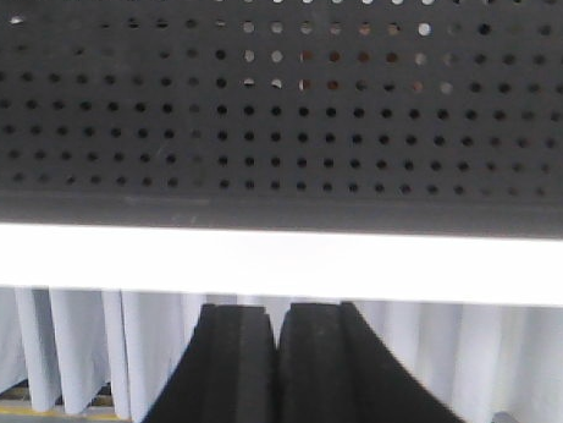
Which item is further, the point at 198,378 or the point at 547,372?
the point at 547,372

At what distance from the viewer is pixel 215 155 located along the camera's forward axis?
0.37 metres

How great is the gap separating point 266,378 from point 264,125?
276 mm

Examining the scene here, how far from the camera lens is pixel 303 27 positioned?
0.33 meters

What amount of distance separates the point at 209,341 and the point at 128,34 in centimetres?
27.3

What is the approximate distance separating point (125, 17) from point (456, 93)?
0.627 feet

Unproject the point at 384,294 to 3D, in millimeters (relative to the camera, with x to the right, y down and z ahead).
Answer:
(63, 50, 373)

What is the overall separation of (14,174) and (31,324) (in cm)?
100.8

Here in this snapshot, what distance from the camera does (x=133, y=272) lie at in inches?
14.82

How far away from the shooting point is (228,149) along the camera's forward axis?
36.4 cm

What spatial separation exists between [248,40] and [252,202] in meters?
0.10

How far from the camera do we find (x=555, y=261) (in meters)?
0.38

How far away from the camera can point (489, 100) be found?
13.61 inches

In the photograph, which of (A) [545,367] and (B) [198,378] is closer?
(B) [198,378]

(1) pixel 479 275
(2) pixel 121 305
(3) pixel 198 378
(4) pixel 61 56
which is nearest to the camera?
(3) pixel 198 378

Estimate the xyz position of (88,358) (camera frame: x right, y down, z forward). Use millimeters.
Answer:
(-422, 322, 1339)

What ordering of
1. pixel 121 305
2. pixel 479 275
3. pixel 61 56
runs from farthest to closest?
pixel 121 305, pixel 479 275, pixel 61 56

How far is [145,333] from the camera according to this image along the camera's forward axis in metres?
1.28

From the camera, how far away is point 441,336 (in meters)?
1.29

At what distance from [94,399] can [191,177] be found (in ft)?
3.90

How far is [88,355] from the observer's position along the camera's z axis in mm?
1335

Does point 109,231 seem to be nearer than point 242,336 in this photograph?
No

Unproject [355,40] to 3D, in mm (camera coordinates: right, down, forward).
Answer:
(41, -95, 334)
